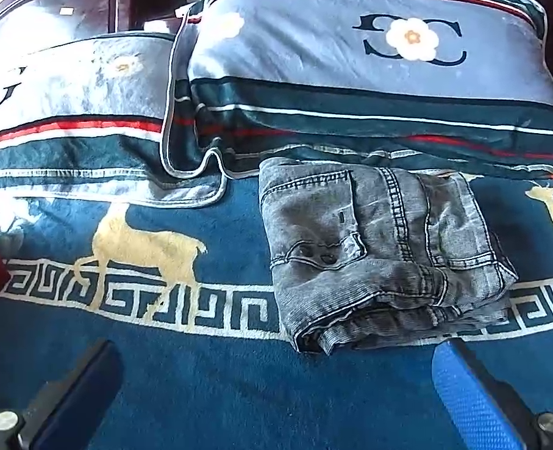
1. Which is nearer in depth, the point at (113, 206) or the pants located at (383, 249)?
The nearer one is the pants located at (383, 249).
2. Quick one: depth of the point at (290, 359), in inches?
It's about 11.8 in away.
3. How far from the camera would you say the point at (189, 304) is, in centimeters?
About 34.8 cm from the camera.
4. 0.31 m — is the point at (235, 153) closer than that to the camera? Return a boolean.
false
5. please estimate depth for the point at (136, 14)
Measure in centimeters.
Roughly 71.2 cm from the viewpoint.
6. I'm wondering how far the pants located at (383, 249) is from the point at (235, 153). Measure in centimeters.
Close to 27.0 cm.
